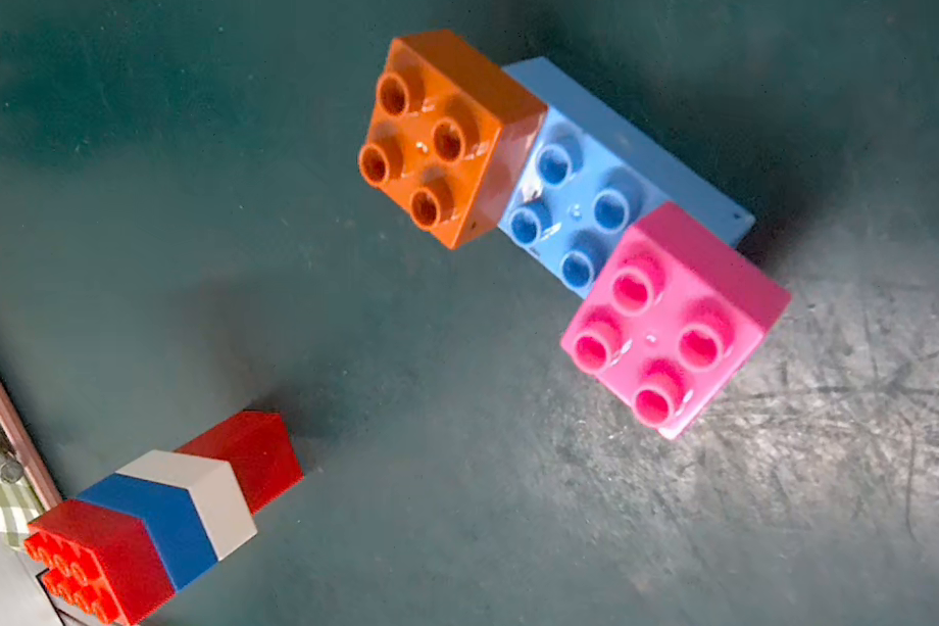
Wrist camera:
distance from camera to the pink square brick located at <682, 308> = 13.4 cm
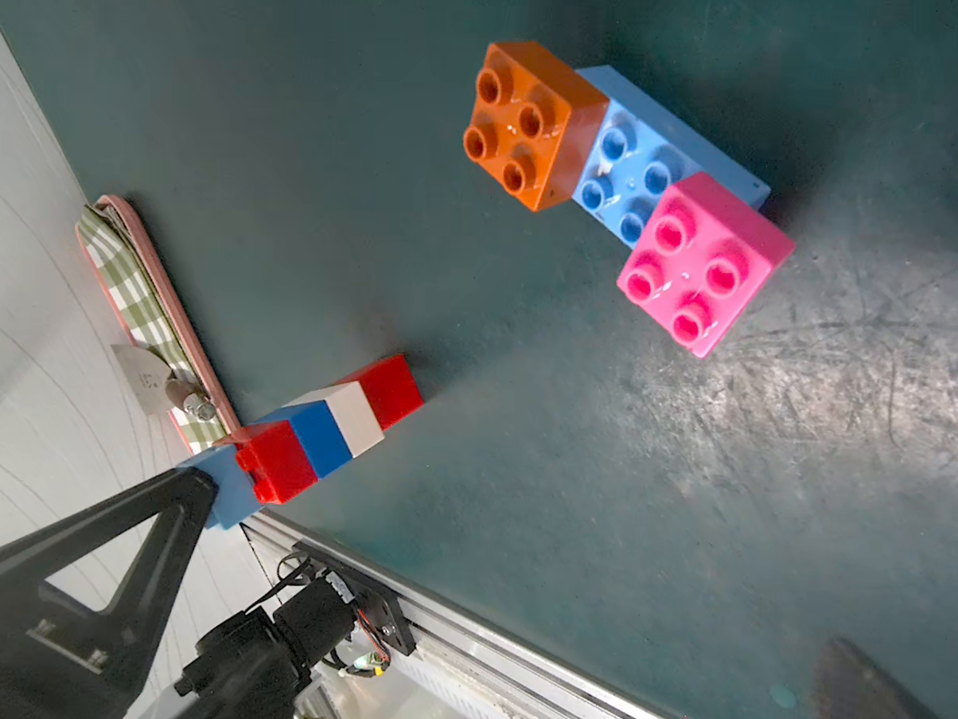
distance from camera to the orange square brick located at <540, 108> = 14.5 cm
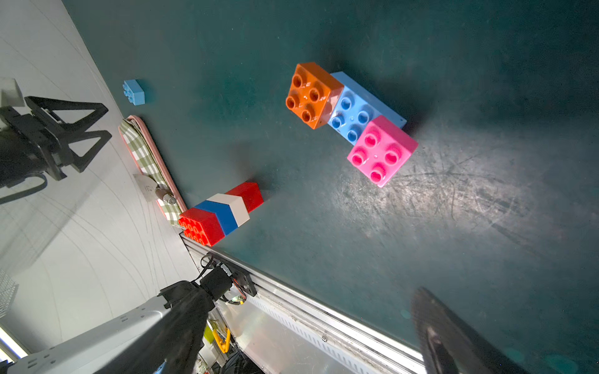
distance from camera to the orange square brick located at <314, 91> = 14.8 cm
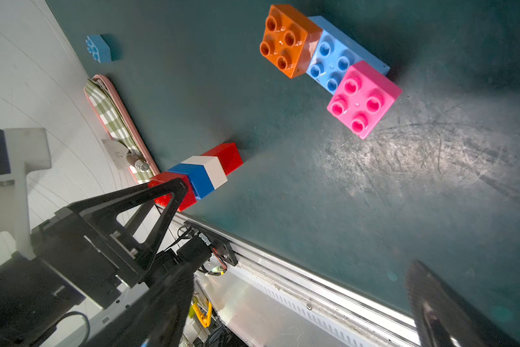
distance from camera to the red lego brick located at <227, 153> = 28.8 cm
